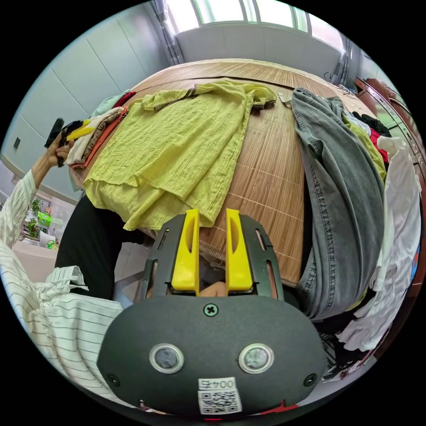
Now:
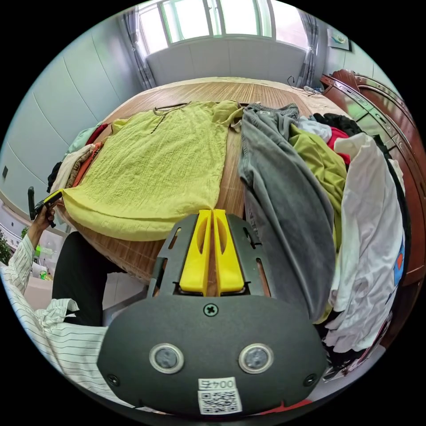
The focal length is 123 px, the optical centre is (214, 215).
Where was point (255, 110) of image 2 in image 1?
[305, 94]
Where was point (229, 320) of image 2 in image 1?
on the gripper
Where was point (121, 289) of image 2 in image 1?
[130, 263]
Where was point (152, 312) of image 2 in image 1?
on the gripper
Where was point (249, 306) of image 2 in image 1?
on the gripper
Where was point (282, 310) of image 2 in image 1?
on the gripper
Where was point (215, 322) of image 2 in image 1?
on the gripper
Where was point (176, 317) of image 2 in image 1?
on the gripper
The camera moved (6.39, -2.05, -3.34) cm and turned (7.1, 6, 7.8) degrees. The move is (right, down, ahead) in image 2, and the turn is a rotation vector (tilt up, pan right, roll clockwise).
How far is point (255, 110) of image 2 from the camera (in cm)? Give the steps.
Match in image 1: (305, 94)
Lens distortion: too large to triangulate
Depth ~ 29.0 cm
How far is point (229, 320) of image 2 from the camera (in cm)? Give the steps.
Match in image 1: it moves with the camera, so can't triangulate
Depth ~ 4.0 cm
